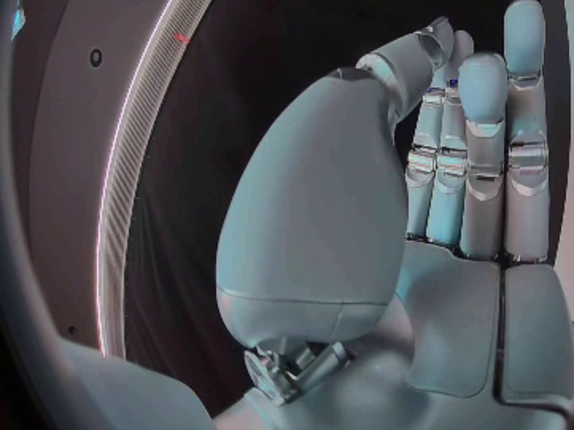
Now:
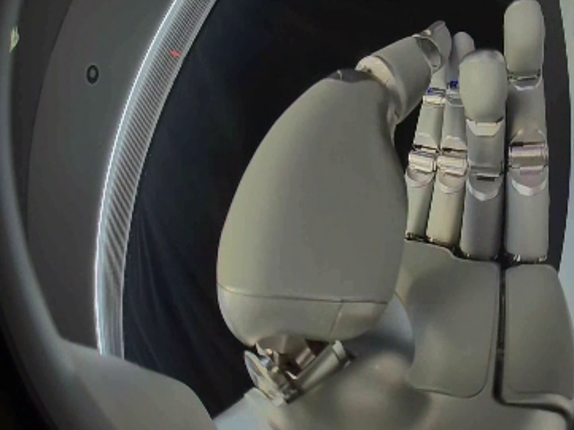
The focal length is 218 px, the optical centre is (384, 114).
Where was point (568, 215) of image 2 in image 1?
[566, 202]
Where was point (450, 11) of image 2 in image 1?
[456, 1]
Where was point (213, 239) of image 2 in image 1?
[217, 221]
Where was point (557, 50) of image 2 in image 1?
[560, 46]
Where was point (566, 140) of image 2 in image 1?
[566, 132]
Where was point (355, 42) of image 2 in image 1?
[361, 28]
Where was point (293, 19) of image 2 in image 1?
[299, 5]
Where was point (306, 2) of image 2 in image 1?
out of view
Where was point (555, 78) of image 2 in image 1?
[557, 74]
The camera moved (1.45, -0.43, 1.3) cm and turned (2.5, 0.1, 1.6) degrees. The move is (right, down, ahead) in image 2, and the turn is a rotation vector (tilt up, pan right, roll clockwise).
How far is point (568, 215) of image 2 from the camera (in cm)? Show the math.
Same point in image 1: (566, 202)
Lens distortion: too large to triangulate
Depth by eye ≈ 18.8 cm
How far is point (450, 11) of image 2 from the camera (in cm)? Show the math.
Same point in image 1: (456, 1)
Lens distortion: too large to triangulate
Depth by eye ≈ 73.8 cm
